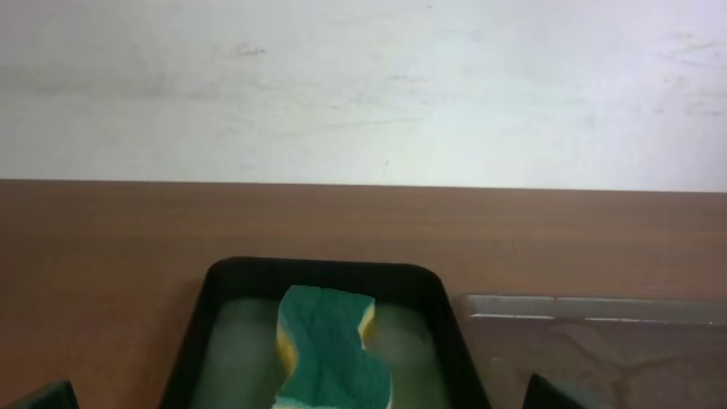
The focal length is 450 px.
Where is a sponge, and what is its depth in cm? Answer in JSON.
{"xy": [335, 394], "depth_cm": 27.5}
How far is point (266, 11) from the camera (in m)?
0.520
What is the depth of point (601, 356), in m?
0.342
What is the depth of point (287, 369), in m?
0.318
